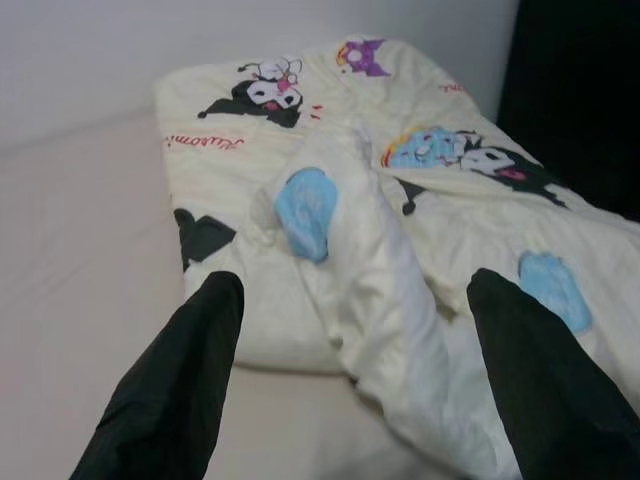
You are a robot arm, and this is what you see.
- Taking 600 mm as the threshold, is the spot at (585, 311) beyond it from the camera? Reply YES or NO.
- NO
- Where along the depth axis is the spot at (402, 304), counting from the camera? Give it in millimetres.
- Depth: 334 mm.
- How far apart, point to point, are the spot at (166, 199) and the spot at (585, 311)? Give it in millimetres.
- Somewhere around 627 mm.
- What's the depth of the spot at (381, 140) in this frame? Give it in millimetres.
- About 707 mm from the camera.
